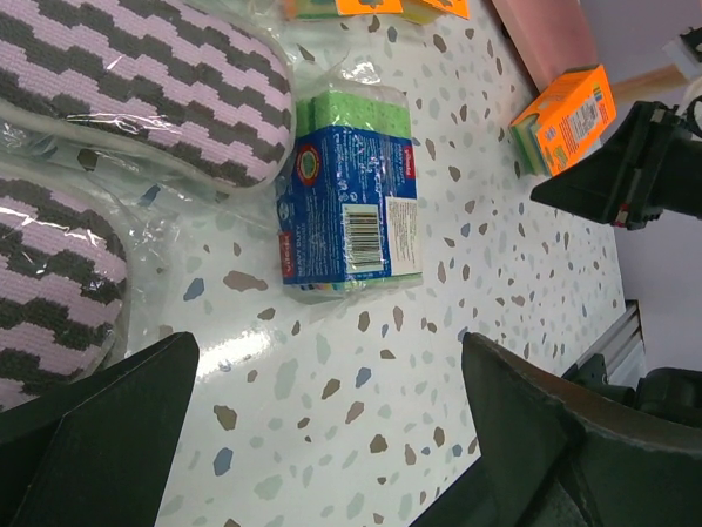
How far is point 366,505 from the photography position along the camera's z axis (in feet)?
1.133

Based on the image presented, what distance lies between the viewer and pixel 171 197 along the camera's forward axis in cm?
25.4

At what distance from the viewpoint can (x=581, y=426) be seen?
7.5 centimetres

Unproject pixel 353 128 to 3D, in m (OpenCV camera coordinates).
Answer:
(0.002, -0.079, 0.268)

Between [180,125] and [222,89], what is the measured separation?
30 mm

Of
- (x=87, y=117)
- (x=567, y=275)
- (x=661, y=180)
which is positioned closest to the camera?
(x=87, y=117)

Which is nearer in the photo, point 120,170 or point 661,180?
point 120,170

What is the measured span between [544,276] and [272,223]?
0.392 metres

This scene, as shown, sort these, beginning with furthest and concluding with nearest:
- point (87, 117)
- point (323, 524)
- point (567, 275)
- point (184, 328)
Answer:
point (567, 275), point (323, 524), point (184, 328), point (87, 117)

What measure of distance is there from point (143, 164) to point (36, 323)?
83 millimetres

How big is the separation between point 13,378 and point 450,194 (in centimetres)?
36.9

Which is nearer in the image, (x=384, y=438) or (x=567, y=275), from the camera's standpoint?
(x=384, y=438)

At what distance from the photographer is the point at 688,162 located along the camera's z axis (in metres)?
0.341

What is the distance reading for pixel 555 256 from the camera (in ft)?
1.935

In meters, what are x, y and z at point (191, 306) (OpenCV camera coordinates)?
(-0.092, 0.025, 0.264)

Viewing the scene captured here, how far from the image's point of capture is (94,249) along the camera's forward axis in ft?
0.593

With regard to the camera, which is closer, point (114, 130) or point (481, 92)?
point (114, 130)

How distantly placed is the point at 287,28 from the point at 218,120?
13.9 centimetres

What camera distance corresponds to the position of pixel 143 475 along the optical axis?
109mm

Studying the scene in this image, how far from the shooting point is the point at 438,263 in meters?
0.421

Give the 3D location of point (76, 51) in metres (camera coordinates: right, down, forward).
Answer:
(-0.109, -0.084, 0.180)

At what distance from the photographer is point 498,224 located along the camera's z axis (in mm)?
498

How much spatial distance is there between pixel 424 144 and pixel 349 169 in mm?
176
